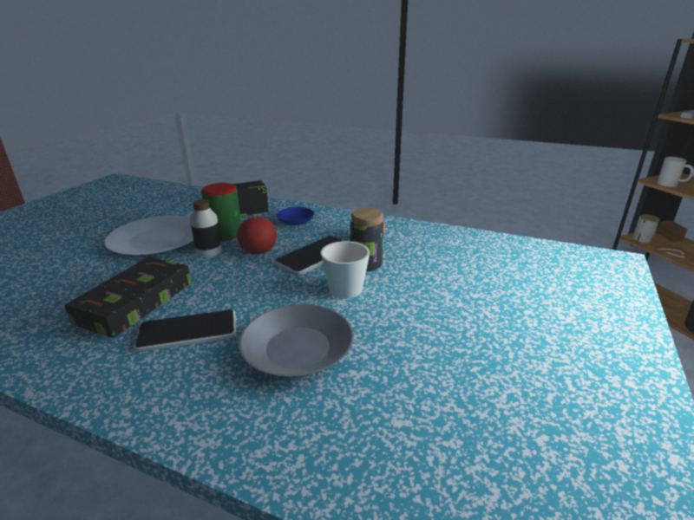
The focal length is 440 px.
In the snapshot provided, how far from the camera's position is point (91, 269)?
852 mm

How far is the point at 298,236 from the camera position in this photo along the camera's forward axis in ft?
3.212

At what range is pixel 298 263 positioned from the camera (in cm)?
85.2

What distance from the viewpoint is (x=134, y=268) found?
2.552ft

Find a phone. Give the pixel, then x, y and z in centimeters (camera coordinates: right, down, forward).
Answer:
(305,256), at (-8.2, -0.6, 87.4)

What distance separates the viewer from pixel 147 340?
0.648 m

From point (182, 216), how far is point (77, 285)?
303 mm

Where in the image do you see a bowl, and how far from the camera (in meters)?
(295, 215), 1.071 meters

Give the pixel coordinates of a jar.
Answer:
[369, 234]

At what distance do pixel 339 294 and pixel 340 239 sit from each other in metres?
0.216

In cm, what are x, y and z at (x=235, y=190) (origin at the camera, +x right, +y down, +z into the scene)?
(-23.7, -14.8, 93.6)

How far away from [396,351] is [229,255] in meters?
0.434

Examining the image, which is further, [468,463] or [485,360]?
[485,360]

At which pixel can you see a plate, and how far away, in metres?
(296, 340), 0.652 metres

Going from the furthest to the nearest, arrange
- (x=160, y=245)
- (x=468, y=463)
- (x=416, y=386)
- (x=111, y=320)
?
(x=160, y=245) → (x=111, y=320) → (x=416, y=386) → (x=468, y=463)

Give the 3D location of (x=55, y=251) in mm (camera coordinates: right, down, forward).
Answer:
(-611, -17, 922)

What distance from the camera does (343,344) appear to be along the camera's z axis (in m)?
0.624

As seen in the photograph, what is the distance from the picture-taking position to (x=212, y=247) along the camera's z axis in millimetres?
890

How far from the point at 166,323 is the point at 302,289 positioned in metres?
0.228

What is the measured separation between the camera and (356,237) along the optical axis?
80.4 centimetres
